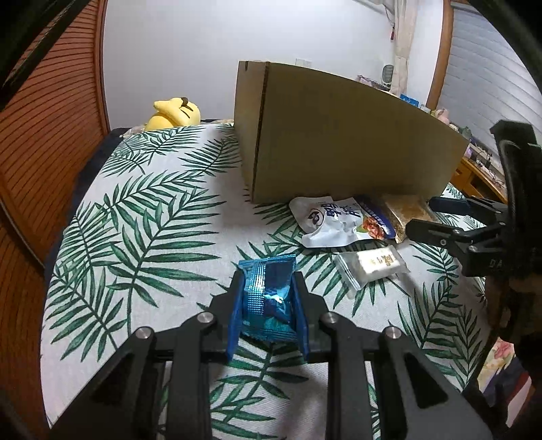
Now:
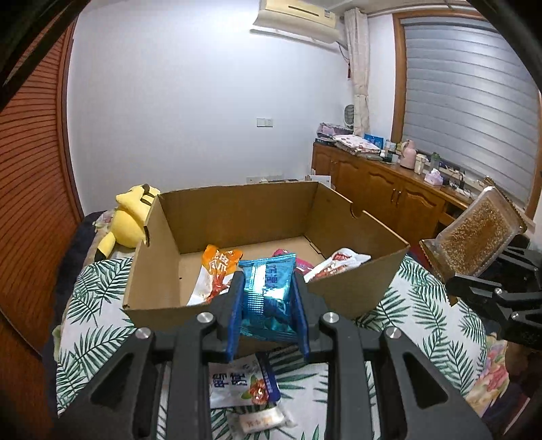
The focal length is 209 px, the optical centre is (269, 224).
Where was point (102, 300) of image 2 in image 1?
[152, 154]
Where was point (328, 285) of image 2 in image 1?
[429, 125]
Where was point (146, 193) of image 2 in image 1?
[184, 105]
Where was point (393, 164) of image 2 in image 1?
hidden
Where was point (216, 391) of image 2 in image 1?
[327, 220]
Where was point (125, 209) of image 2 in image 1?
[163, 114]
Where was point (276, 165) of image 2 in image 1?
hidden
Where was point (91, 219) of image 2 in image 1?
[118, 133]
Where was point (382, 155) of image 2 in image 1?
hidden
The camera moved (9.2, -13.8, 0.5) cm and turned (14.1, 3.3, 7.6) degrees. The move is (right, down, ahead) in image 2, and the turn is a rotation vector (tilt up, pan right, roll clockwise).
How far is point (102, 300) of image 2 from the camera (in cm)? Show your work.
In image 1: (152, 154)
Lens distortion: too large to triangulate
Estimated depth ≈ 24.3 cm
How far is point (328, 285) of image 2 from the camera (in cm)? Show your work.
In image 1: (429, 125)
Lens distortion: too large to triangulate
Estimated depth ≈ 17.7 cm
